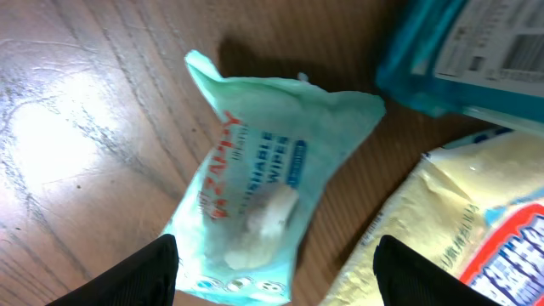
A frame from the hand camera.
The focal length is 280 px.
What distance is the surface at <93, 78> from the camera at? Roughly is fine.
0.11 m

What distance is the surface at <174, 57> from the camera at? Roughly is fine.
0.12 m

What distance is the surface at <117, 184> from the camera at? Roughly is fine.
0.13 m

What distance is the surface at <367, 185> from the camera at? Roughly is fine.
0.15 m

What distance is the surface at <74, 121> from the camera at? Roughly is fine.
0.12 m

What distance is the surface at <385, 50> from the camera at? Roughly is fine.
0.12 m

